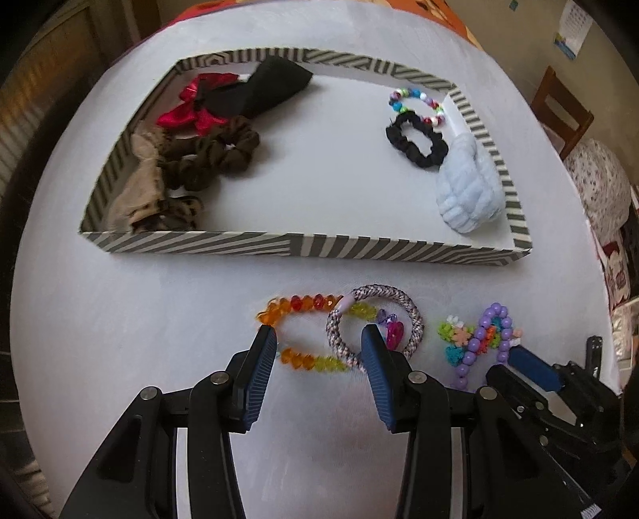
Looking at point (294, 222) and point (287, 102), the camera sits closer to point (294, 222).
Looking at point (182, 309) and point (393, 222), the camera sits closer to point (182, 309).
As the crow flies, point (294, 222) to point (303, 311) is 58 millimetres.
The distance separating point (393, 222) and point (447, 259) is roughly 46 millimetres.
The camera is separated from point (447, 259) by 152 millimetres.
The camera sees point (303, 311) at a depth of 143 millimetres.
From the lens, point (164, 299) is about 134 millimetres away.
